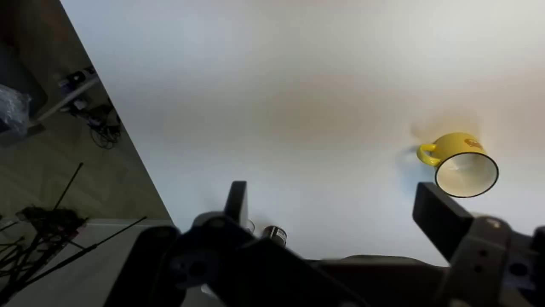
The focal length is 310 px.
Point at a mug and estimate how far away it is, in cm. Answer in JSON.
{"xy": [466, 169], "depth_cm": 58.5}
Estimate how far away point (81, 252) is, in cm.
188.2
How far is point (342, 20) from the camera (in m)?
0.516
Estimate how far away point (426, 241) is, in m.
0.739
